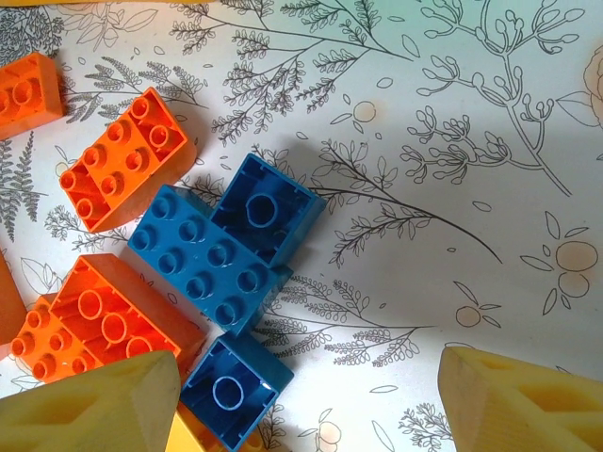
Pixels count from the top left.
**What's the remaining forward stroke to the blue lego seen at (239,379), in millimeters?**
Only counting the approach direction, the blue lego seen at (239,379) is forward of the fingertip plane by 33 mm.

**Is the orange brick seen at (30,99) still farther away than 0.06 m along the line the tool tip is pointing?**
yes

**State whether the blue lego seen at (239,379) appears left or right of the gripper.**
For alignment with the blue lego seen at (239,379), the direction of travel is left.

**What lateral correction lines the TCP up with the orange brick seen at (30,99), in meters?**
To line the gripper up with the orange brick seen at (30,99), it needs to move 0.139 m left.

